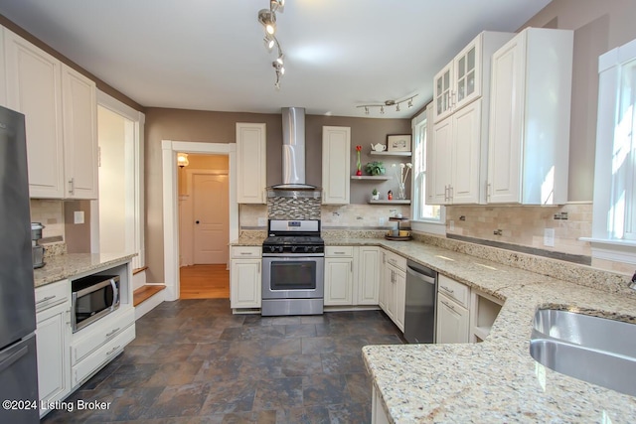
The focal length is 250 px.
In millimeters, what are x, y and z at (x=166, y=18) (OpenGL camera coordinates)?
(-1059, 1354, -1731)

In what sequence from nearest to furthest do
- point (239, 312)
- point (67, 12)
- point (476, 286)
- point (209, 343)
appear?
point (476, 286) < point (67, 12) < point (209, 343) < point (239, 312)

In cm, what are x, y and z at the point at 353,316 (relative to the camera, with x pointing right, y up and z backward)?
(43, -126, -299)

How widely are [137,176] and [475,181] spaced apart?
3.72 meters

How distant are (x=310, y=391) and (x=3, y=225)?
1961 millimetres

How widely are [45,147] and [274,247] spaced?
205 centimetres

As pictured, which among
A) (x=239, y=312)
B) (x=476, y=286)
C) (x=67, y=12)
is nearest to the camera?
(x=476, y=286)

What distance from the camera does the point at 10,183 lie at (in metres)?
1.19

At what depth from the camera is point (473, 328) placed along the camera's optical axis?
1.50m

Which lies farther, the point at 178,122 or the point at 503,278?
the point at 178,122

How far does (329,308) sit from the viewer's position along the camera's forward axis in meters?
3.13

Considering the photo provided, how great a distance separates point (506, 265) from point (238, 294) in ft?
8.79

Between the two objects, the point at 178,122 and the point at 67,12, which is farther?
the point at 178,122

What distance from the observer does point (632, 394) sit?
2.98ft

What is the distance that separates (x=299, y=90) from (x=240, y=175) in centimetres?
125

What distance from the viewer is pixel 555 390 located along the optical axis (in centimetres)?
57

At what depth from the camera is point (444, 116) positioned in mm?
2143

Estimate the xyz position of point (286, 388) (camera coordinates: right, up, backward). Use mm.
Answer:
(-226, -1279, -1792)

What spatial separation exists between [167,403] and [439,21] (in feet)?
10.5

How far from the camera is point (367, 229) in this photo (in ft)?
11.7

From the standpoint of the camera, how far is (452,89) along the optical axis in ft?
6.59

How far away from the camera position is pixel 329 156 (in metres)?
3.29

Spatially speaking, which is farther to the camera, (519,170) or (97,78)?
(97,78)
